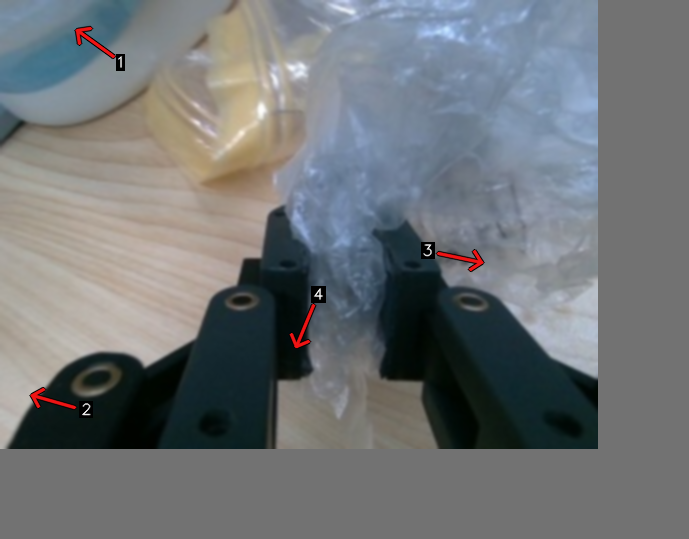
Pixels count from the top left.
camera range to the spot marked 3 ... 10.7 cm
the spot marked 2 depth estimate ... 15.3 cm
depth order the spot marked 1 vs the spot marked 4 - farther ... The spot marked 1
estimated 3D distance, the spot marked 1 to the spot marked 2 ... 14.8 cm
